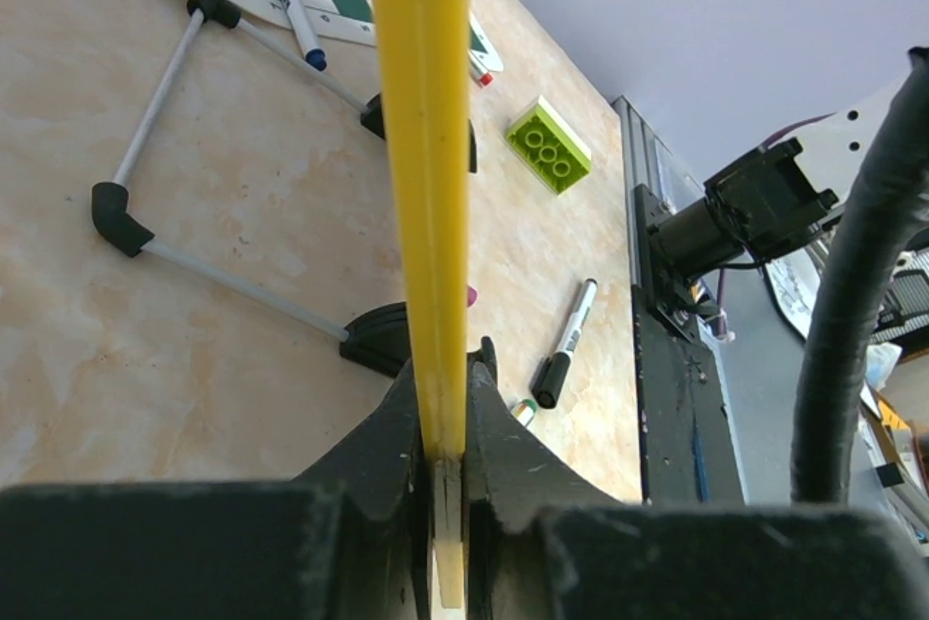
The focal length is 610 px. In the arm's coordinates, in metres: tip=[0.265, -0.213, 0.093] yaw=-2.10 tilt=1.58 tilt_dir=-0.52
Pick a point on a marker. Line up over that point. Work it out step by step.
Marker: pixel (296, 9)
Where the gripper would land: (279, 487)
Offset right in the image ≈ -0.049 m, ignoring height (the point only appears right of the landing spot because of the viewpoint)
Offset up in the image ≈ 0.253 m
Image right, in the arm's axes = (cos(yaw), sin(yaw)) = (cos(-2.10), sin(-2.10)) = (-0.505, -0.863)
Image up, in the arm's axes = (-sin(yaw), cos(yaw)) = (0.863, -0.505)
Move = offset right × image right + offset up × image up = -0.049 × (-0.505, -0.863) + 0.253 × (0.863, -0.505) = (0.243, -0.085) m
Goal = tip + move = (0.265, -0.213) + (0.243, -0.085) = (0.508, -0.298) m
Distance to move = √(0.243² + (-0.085)²) = 0.257 m
Lined up already (within 0.02 m)? 0.257 ≥ 0.02, so no
